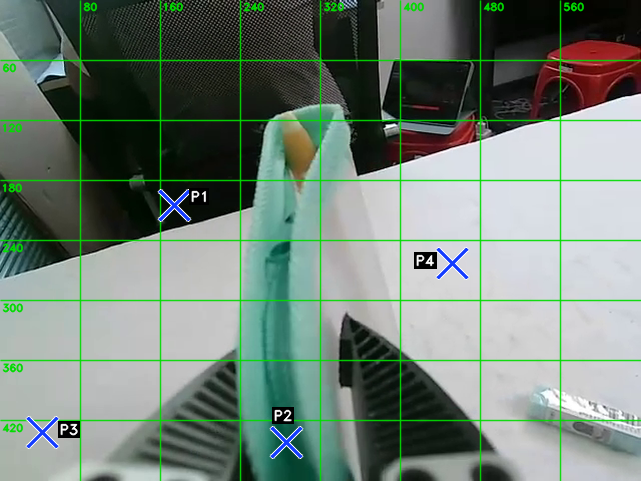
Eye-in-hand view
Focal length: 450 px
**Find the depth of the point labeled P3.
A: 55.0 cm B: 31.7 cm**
B

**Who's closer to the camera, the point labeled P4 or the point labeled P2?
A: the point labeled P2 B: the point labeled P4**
A

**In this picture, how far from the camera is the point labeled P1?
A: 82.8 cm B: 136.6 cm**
A

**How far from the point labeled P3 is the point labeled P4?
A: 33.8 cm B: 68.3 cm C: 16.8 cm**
A

